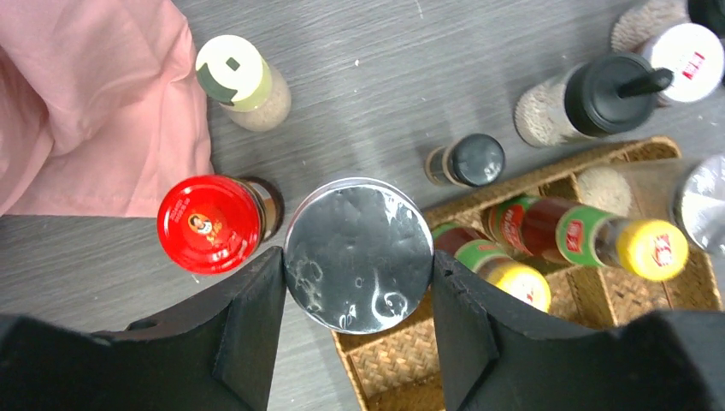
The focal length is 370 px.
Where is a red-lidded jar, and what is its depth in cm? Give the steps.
Pixel: (220, 211)
Edge pixels: (220, 175), (220, 273)
Size in the image = 273 - 175 = 98 px
Real size ≈ 6.4 cm
Distance = focal length · real size / size in the image = 370 · 6.4 / 98 = 24.2 cm
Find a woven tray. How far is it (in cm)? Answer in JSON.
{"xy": [603, 297], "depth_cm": 34.7}
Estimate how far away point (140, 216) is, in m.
0.361
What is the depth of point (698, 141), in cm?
39.6
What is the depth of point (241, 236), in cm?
23.9
